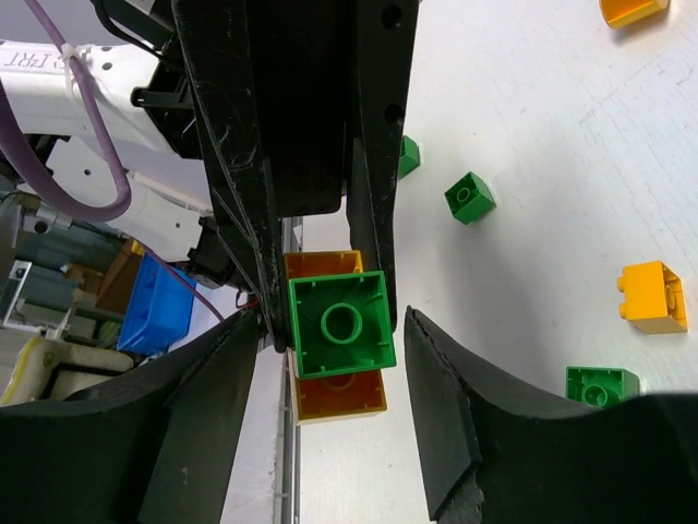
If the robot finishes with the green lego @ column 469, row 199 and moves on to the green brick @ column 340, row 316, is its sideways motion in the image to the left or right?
left
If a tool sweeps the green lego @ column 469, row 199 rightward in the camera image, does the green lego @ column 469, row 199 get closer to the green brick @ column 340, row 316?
no
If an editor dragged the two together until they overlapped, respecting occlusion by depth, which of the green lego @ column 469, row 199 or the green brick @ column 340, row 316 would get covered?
the green lego
